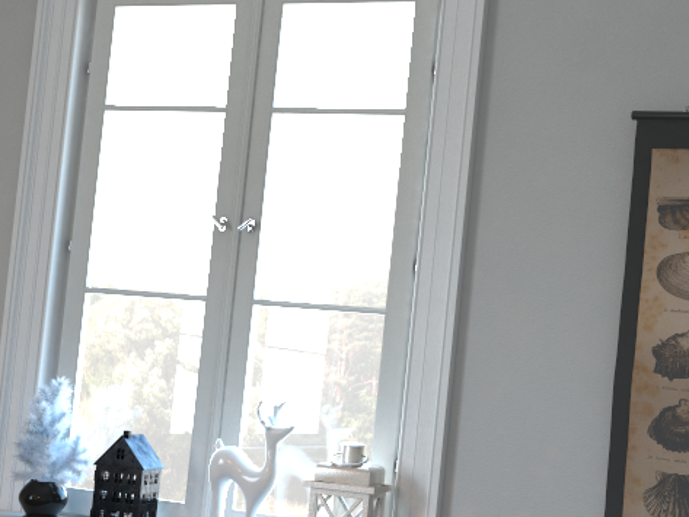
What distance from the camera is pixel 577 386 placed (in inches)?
129

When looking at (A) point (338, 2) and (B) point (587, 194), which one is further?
(A) point (338, 2)

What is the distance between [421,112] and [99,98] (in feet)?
3.45

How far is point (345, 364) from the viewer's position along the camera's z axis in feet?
11.8

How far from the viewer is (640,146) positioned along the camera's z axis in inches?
128

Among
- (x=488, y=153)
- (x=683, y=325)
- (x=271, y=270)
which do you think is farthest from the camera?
(x=271, y=270)

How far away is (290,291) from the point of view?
12.1 ft

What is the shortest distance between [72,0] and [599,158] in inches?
67.8

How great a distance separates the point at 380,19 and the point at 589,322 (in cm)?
106

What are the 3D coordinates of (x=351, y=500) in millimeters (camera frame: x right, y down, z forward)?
(19, 626, 3316)

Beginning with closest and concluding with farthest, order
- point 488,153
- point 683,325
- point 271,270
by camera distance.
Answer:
point 683,325, point 488,153, point 271,270

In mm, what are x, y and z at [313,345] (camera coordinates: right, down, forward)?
(-85, 247, 3639)

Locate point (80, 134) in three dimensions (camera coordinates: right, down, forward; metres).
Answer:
(-0.81, -0.38, 4.06)

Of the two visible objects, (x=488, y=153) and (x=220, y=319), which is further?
(x=220, y=319)

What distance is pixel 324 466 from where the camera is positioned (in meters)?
3.34

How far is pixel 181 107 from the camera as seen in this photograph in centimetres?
390

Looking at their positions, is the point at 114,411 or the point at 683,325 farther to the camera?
the point at 114,411

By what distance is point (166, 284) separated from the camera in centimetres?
385

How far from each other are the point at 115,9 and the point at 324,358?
1.29 metres

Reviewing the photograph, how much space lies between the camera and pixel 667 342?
3.16 metres

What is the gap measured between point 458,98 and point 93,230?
3.99ft

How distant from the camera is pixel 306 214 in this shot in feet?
12.1

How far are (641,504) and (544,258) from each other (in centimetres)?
68
